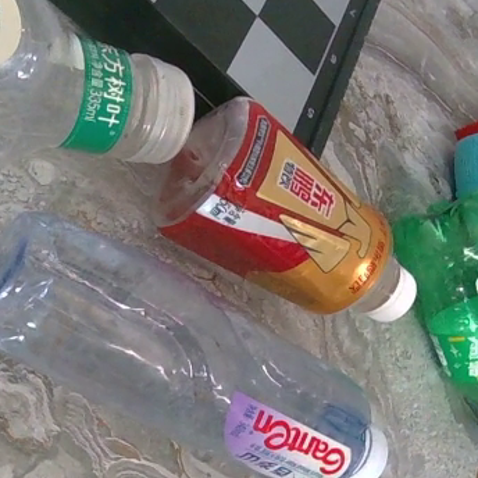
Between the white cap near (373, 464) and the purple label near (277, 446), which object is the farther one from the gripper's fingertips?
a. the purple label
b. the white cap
b
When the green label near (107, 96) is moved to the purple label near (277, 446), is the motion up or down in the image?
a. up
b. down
b
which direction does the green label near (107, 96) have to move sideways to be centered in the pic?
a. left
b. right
b
